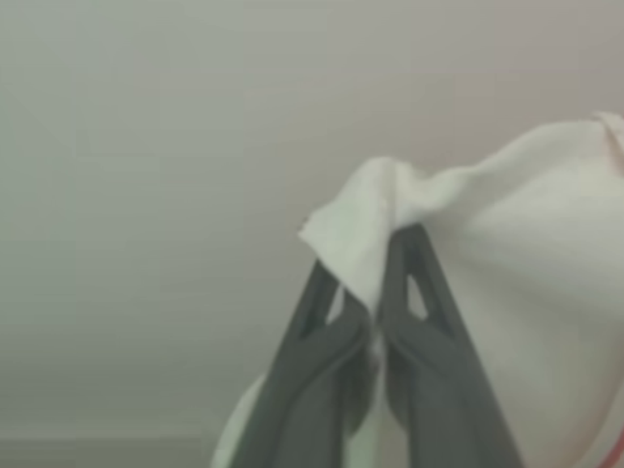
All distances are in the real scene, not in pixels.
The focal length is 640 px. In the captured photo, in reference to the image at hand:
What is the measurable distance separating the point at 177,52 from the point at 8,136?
10.6 centimetres

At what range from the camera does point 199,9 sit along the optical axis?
1.033 feet

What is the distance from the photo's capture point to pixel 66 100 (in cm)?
34.6

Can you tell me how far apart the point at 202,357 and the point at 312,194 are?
0.428ft

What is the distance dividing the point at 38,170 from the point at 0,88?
0.159 feet

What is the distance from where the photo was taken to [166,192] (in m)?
0.37

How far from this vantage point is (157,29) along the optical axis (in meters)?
0.32

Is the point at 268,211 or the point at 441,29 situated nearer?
the point at 441,29

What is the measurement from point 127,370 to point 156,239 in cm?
9.3

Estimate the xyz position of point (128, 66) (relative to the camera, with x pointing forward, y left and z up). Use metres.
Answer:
(0.333, 0.092, 0.085)

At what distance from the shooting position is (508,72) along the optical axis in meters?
0.32

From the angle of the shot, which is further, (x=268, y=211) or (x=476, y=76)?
(x=268, y=211)

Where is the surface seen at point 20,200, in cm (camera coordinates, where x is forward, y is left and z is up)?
(38.3, 16.2, 2.0)

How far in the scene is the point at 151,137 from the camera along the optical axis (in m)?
0.35

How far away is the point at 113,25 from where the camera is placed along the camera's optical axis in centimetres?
32.2

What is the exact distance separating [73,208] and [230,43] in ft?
0.45

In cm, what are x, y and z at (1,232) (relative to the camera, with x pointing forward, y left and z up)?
(39.5, 17.6, 0.2)

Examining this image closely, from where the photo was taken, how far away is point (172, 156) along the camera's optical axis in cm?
35.9

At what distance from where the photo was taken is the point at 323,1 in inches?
12.10
